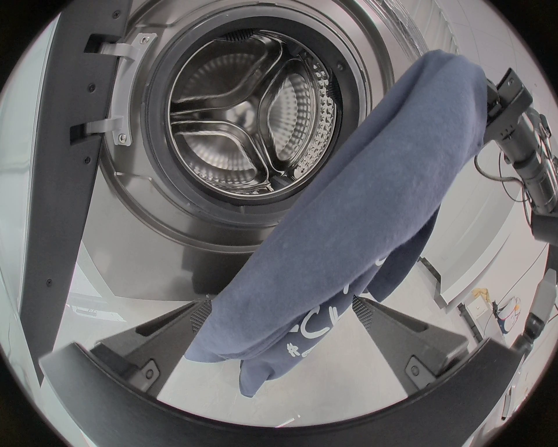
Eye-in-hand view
Pixel <201, 216> and the drum seen at <243, 115> sit about 35 centimetres from each other.
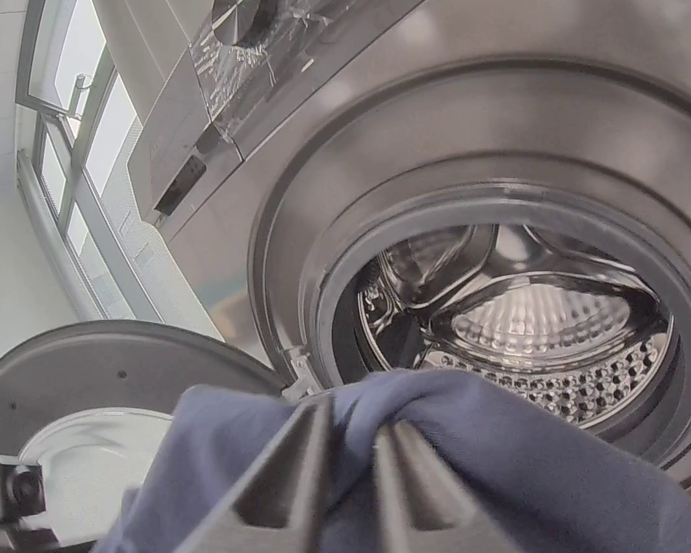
The drum seen at <524, 326> and pixel <474, 190> sit about 44 centimetres from each other.
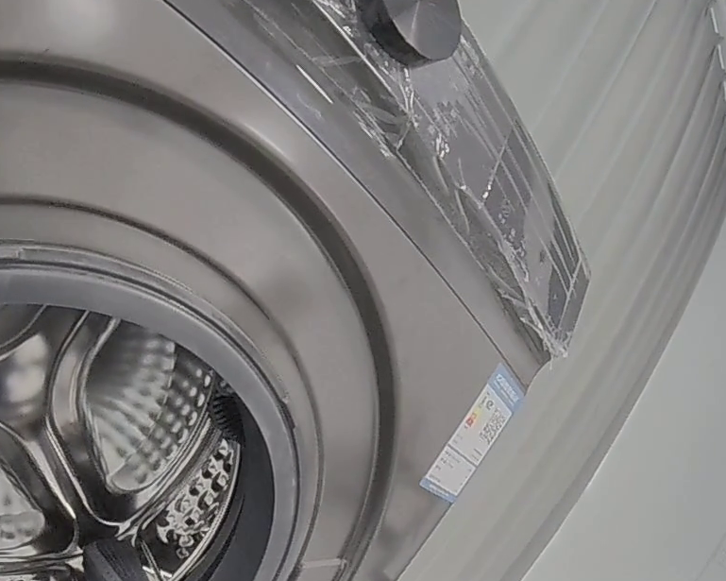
Pixel <574, 543> and pixel <363, 469> sit about 229 centimetres from each other.
